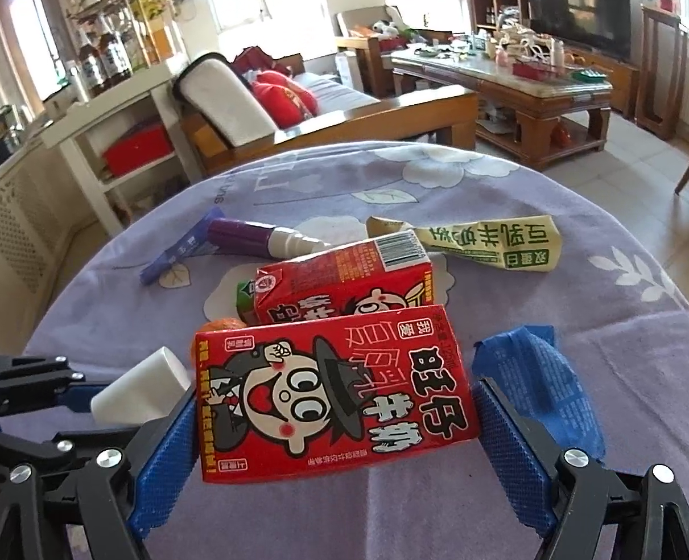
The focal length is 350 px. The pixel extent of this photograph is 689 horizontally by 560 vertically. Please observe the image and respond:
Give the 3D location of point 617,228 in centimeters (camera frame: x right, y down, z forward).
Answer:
(21.1, -4.2, 21.0)

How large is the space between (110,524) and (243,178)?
366mm

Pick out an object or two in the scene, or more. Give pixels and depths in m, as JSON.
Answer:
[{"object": "red milk carton", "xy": [331, 396], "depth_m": 0.102}, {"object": "sofa", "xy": [225, 102], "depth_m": 0.837}, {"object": "blue packet", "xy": [536, 374], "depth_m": 0.142}, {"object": "yellow-green wrapper", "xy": [496, 243], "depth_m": 0.200}, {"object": "coffee table", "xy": [508, 78], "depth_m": 1.431}]

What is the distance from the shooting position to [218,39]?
256.2 centimetres

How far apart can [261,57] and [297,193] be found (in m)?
2.501

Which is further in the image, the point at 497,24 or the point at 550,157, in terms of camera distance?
the point at 497,24

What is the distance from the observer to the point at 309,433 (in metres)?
0.095

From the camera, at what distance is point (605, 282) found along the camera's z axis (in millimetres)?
181

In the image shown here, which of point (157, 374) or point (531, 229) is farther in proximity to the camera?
point (531, 229)

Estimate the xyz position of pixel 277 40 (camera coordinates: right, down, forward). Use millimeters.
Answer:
(-636, -2340, 2815)

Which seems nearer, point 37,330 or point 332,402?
point 332,402

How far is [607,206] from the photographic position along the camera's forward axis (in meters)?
1.300

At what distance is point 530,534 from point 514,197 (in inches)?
9.52

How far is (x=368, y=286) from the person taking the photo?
16.6 centimetres

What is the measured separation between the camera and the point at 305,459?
92mm

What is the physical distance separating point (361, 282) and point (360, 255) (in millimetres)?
16

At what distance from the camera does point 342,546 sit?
0.391 feet

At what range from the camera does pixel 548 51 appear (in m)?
1.533
